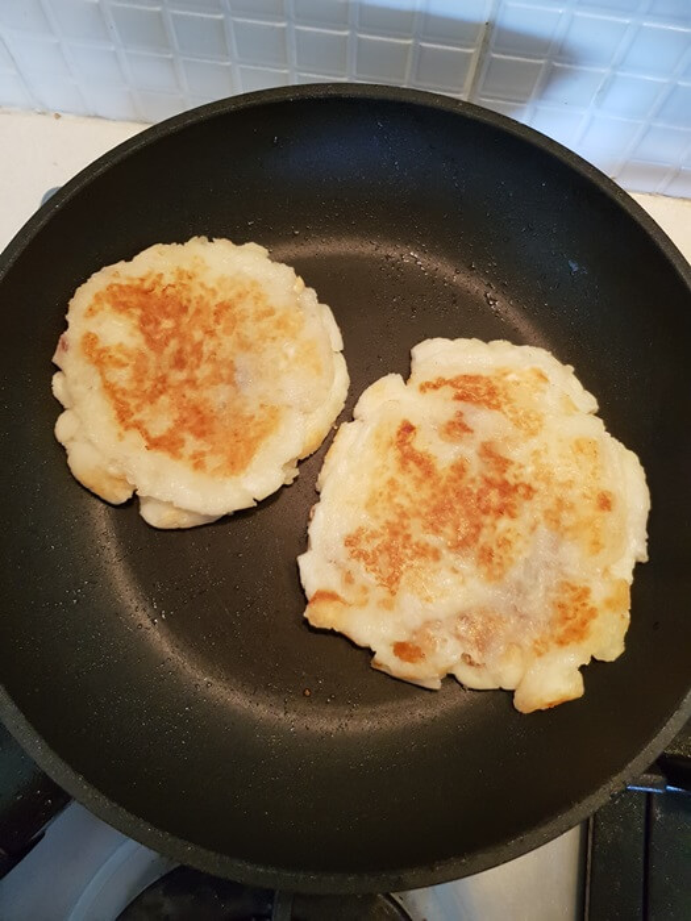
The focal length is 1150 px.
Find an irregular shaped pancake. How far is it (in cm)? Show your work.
Location: (478, 524)
Endpoints: (446, 340), (517, 708)
Size in the image = √((517 - 446)² + (708 - 340)²) = 375 px
True size ≈ 14.0 cm
Depth = focal length × true size / size in the image = 1150 × 14.0 / 375 = 42.9 cm
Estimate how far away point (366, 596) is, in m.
0.43
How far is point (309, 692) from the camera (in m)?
0.43
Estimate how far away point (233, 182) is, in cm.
45.0
